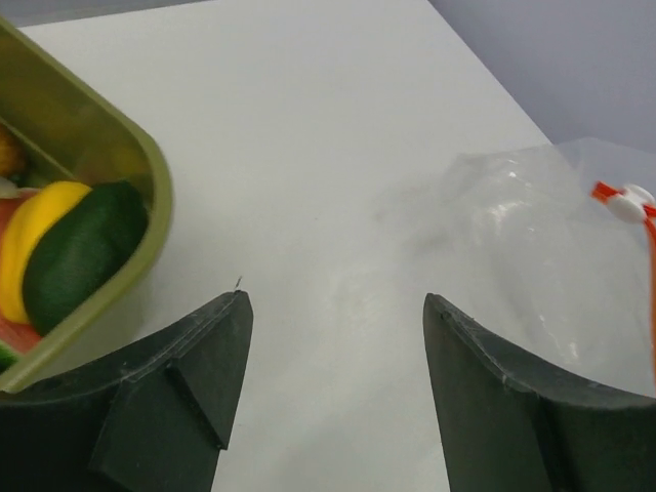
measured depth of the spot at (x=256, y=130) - 49 centimetres
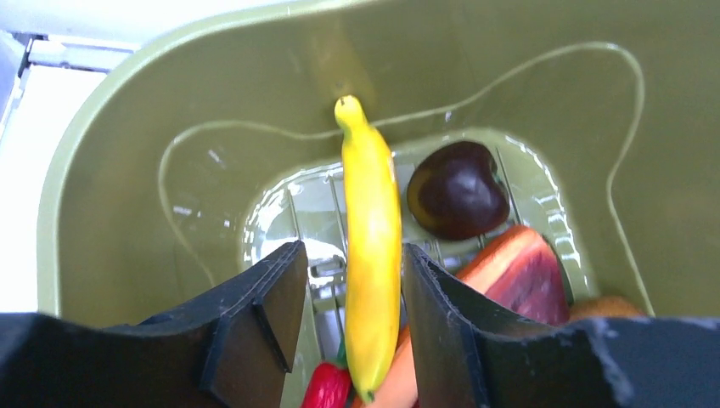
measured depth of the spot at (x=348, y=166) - 23 centimetres
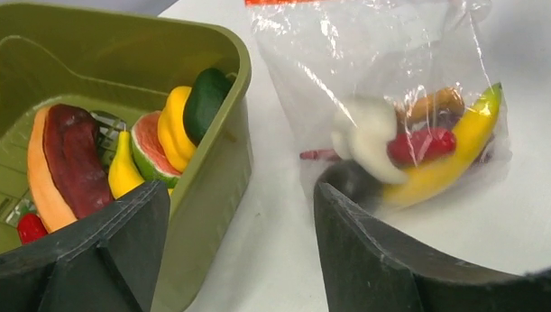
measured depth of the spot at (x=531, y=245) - 39 centimetres
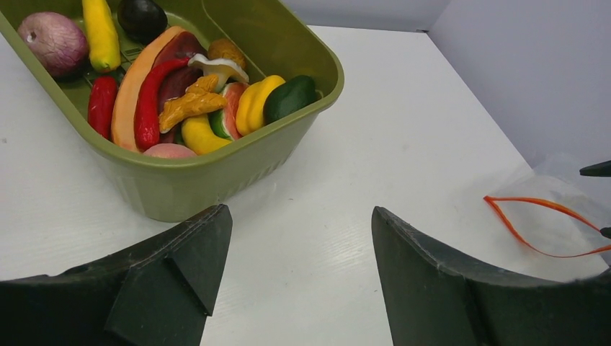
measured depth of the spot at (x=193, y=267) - 10 centimetres
